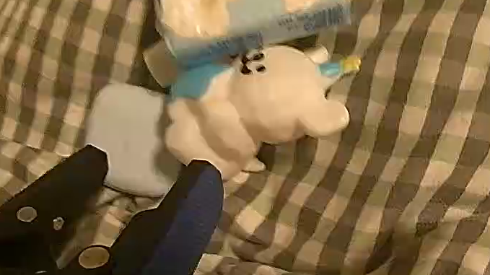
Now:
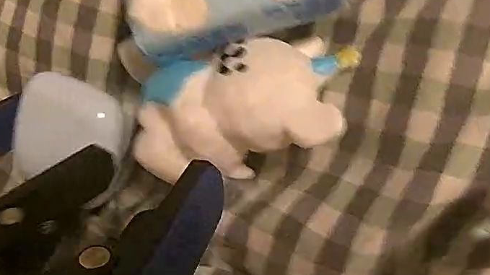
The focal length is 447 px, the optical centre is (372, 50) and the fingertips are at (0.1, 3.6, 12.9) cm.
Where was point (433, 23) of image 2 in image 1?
[422, 35]
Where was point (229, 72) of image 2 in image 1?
[251, 73]
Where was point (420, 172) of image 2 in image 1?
[412, 159]
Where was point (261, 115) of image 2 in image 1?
[278, 109]
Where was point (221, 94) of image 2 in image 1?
[243, 92]
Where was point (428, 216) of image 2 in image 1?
[419, 197]
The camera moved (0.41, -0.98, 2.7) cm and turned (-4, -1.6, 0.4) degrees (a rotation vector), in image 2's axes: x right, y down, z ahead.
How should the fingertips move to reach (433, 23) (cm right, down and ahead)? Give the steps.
In image 1: (422, 35)
Lens distortion: small
Corrected for the turn = (422, 35) rotated by (4, 1.6, -0.4) degrees = (435, 3)
Shift in y = 3 − 23 = -20 px
Pixels from centre = 3 − 50 = -47 px
Depth = (focal length × move down − pixels from centre × move ahead) ÷ shift = (447 × (-0.98) − (-47) × 2.7) ÷ (-20) = (-438.06 − (-126.9)) ÷ (-20) = -311.16 ÷ (-20) = 15.6 cm
Right of the camera = (x − centre x) × depth ÷ focal length = (433 − 372) × 15.6 ÷ 447 = 2.1 cm
Down from the camera = (y − centre y) × depth ÷ focal length = (23 − 50) × 15.6 ÷ 447 = -0.9 cm
Offset = (right, down, depth) − fingertips = (2.1, -0.9, 15.6) − (0.1, 3.6, 12.9) = (2.0, -4.5, 2.7) cm
Is that point where the fingertips would close? no
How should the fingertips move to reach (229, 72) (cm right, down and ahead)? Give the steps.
In image 1: (251, 73)
Lens distortion: small
Corrected for the turn = (251, 73) rotated by (4, 1.6, -0.4) degrees = (264, 43)
Shift in x = 264 − 229 = 35 px
Pixels from centre = 264 − 372 = -108 px
Depth = (focal length × move right − pixels from centre × move ahead) ÷ shift = (447 × 0.41 − (-108) × 2.7) ÷ 35 = (183.27 − (-291.6)) ÷ 35 = 474.87 ÷ 35 = 13.6 cm
Right of the camera ≈ -4.5 cm
Down from the camera ≈ 0.7 cm
Offset = (right, down, depth) − fingertips = (-4.5, 0.7, 13.6) − (0.1, 3.6, 12.9) = (-4.6, -2.9, 0.7) cm
Is that point where the fingertips would close? no
